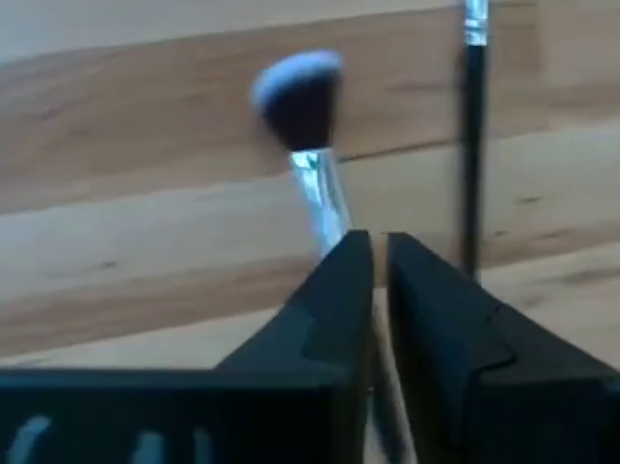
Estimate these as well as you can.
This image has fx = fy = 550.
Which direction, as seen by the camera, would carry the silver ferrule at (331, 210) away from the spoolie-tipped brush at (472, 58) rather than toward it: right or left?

left

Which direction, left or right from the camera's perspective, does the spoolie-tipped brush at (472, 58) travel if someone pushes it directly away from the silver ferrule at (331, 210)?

right

